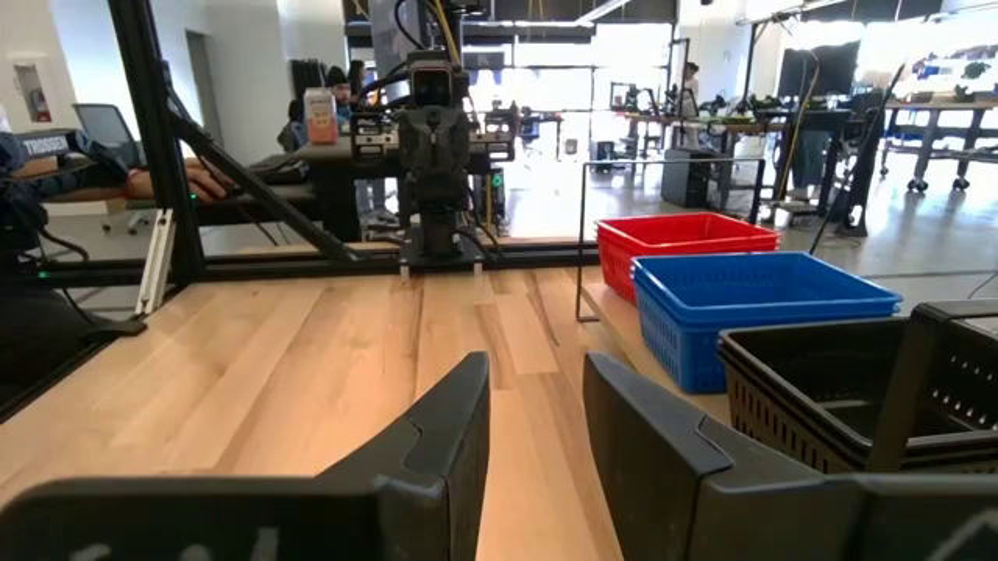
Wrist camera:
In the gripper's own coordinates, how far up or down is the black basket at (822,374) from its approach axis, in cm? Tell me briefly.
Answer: The gripper should go 10.2cm down.
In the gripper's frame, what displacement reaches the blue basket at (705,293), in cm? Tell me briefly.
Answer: It's 16.5cm right, 10.1cm down and 29.9cm forward.
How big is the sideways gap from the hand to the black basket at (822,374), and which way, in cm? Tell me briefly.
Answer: Approximately 18.7cm right.
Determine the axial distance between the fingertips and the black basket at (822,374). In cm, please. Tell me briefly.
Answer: Around 17.0cm to go.
